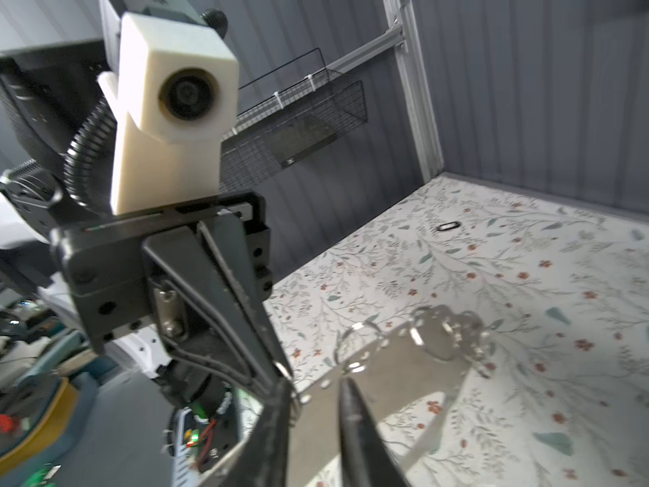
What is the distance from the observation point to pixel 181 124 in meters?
0.101

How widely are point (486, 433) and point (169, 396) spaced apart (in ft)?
1.445

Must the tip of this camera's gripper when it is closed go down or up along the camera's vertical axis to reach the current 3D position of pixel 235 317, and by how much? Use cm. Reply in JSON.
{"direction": "up", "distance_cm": 2.2}

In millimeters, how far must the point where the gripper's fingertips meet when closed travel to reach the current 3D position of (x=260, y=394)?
23

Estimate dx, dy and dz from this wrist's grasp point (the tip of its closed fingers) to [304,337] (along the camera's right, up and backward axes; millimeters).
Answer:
(-37, -129, -462)

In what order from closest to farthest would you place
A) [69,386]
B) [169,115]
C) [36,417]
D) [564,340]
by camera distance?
[169,115]
[564,340]
[36,417]
[69,386]

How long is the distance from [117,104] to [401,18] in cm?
79.8

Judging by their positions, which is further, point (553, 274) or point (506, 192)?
point (506, 192)

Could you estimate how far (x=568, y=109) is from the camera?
49.8cm

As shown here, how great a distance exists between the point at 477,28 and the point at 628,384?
60.5 cm

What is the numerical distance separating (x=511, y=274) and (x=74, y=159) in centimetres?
57.1

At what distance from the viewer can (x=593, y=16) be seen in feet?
1.347

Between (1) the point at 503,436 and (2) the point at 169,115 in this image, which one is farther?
(1) the point at 503,436

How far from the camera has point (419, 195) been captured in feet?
2.591

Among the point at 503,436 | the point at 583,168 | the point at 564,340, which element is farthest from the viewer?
the point at 583,168

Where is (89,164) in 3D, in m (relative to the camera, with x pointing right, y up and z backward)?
(-0.135, 0.043, -0.150)

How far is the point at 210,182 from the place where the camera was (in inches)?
5.77

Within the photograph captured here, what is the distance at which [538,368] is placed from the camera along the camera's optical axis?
35.9 centimetres

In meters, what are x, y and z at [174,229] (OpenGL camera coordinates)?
(-0.068, 0.006, -0.121)

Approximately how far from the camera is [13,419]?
1.951 feet

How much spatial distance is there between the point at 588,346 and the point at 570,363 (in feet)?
0.107

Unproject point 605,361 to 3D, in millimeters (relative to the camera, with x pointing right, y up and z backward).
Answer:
(332, -130, -339)

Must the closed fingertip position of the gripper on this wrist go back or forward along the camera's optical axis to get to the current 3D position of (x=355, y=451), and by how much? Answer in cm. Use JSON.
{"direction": "back", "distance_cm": 2.9}

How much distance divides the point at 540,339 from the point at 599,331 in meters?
0.064

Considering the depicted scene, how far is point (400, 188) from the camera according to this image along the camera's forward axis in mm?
882

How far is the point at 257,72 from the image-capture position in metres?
0.615

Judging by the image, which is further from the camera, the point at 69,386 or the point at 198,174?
the point at 69,386
